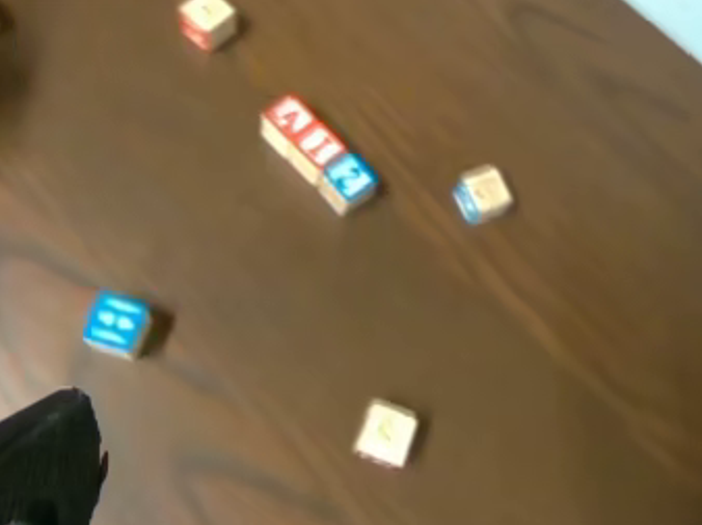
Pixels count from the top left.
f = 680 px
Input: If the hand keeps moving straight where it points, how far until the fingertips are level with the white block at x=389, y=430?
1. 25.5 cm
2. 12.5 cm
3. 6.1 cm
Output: 1.
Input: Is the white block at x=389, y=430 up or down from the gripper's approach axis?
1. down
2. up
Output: 1.
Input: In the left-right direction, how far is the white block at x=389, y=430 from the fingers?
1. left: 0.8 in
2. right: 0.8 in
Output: 1.
